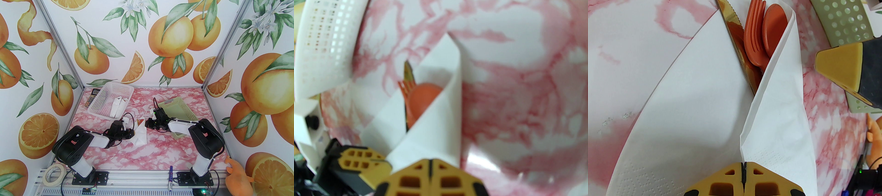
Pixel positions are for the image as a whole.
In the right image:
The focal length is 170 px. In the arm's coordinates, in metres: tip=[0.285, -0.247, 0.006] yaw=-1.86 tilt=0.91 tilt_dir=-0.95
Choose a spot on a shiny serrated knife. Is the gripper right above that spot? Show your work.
Shiny serrated knife: pixel (727, 12)
Going straight down, the gripper lands at: (730, 162)
Gap right in the picture ≈ -0.005 m
Gap up in the picture ≈ 0.098 m
Picture right, in the arm's axes = (cos(yaw), sin(yaw)) = (cos(-1.86), sin(-1.86)) = (-0.285, -0.958)
Picture up, in the arm's axes = (-sin(yaw), cos(yaw)) = (0.958, -0.285)
Move = gap right * picture right + gap up * picture up = -0.005 * (-0.285, -0.958) + 0.098 * (0.958, -0.285) = (0.095, -0.023) m
Target = tip + move = (0.285, -0.247) + (0.095, -0.023) = (0.380, -0.270) m
Length of the move = sqrt(0.095^2 + (-0.023)^2) = 0.098 m
Lined up (within 0.02 m)? 0.098 >= 0.02, so no
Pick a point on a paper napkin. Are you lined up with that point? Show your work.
Paper napkin: pixel (692, 107)
Going straight down, the gripper lands at: (730, 162)
Gap right in the picture ≈ -0.025 m
Gap up in the picture ≈ 0.033 m
Picture right, in the arm's axes = (cos(yaw), sin(yaw)) = (cos(-1.86), sin(-1.86)) = (-0.285, -0.958)
Picture up, in the arm's axes = (-sin(yaw), cos(yaw)) = (0.958, -0.285)
Move = gap right * picture right + gap up * picture up = -0.025 * (-0.285, -0.958) + 0.033 * (0.958, -0.285) = (0.039, 0.015) m
Target = tip + move = (0.285, -0.247) + (0.039, 0.015) = (0.324, -0.232) m
Length of the move = sqrt(0.039^2 + 0.015^2) = 0.042 m
Lined up (within 0.02 m)? 0.042 >= 0.02, so no
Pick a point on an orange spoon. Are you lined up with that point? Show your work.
Orange spoon: pixel (775, 24)
Going straight down, the gripper lands at: (730, 162)
Gap right in the picture ≈ 0.029 m
Gap up in the picture ≈ 0.096 m
Picture right, in the arm's axes = (cos(yaw), sin(yaw)) = (cos(-1.86), sin(-1.86)) = (-0.285, -0.958)
Picture up, in the arm's axes = (-sin(yaw), cos(yaw)) = (0.958, -0.285)
Move = gap right * picture right + gap up * picture up = 0.029 * (-0.285, -0.958) + 0.096 * (0.958, -0.285) = (0.084, -0.055) m
Target = tip + move = (0.285, -0.247) + (0.084, -0.055) = (0.369, -0.302) m
Length of the move = sqrt(0.084^2 + (-0.055)^2) = 0.100 m
Lined up (within 0.02 m)? 0.100 >= 0.02, so no
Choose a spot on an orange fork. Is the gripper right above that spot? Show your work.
Orange fork: pixel (753, 30)
Going straight down, the gripper lands at: (730, 162)
Gap right in the picture ≈ 0.014 m
Gap up in the picture ≈ 0.088 m
Picture right, in the arm's axes = (cos(yaw), sin(yaw)) = (cos(-1.86), sin(-1.86)) = (-0.285, -0.958)
Picture up, in the arm's axes = (-sin(yaw), cos(yaw)) = (0.958, -0.285)
Move = gap right * picture right + gap up * picture up = 0.014 * (-0.285, -0.958) + 0.088 * (0.958, -0.285) = (0.080, -0.038) m
Target = tip + move = (0.285, -0.247) + (0.080, -0.038) = (0.365, -0.285) m
Length of the move = sqrt(0.080^2 + (-0.038)^2) = 0.089 m
Lined up (within 0.02 m)? 0.089 >= 0.02, so no
